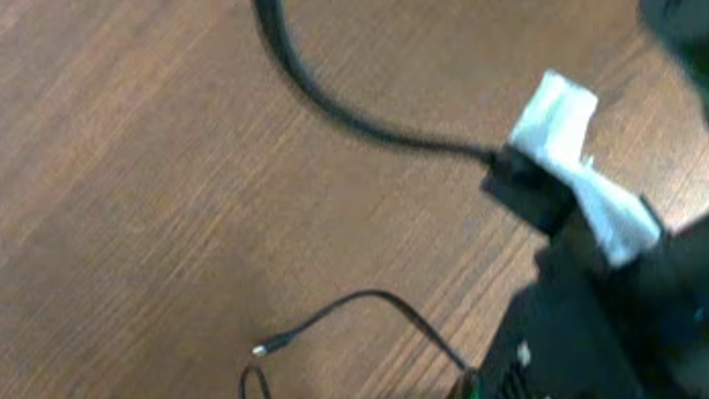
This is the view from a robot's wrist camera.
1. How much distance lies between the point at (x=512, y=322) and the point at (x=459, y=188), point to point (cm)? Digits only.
24.9
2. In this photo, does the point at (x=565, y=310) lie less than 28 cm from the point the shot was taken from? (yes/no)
yes
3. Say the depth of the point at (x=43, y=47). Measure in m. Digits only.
0.514
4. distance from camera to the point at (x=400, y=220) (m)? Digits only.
0.458
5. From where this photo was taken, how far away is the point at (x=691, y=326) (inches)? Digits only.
6.9
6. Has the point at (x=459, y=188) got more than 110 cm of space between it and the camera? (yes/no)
no
